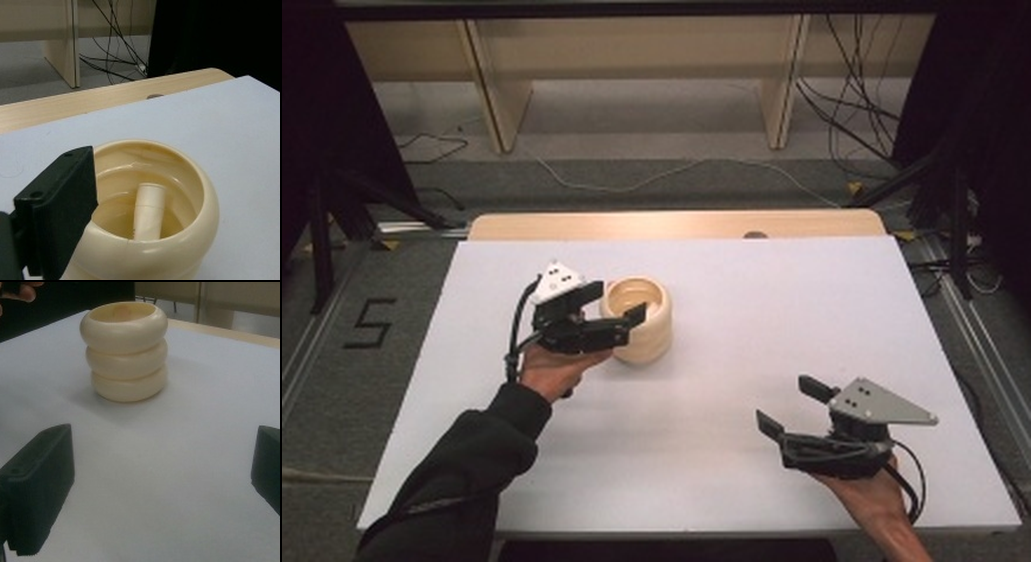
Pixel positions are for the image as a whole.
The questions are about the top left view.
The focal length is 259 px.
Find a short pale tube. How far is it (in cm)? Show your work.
Pixel: (150, 210)
Edge pixels: (134, 211), (163, 214)
Apparent size = sqrt((163 - 134)**2 + (214 - 211)**2) = 29 px
Actual size ~ 2.3 cm
Depth = focal length * actual size / apparent size = 259 * 2.3 / 29 = 20.5 cm
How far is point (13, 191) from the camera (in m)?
0.253
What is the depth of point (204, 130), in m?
0.399
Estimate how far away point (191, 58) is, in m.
1.351
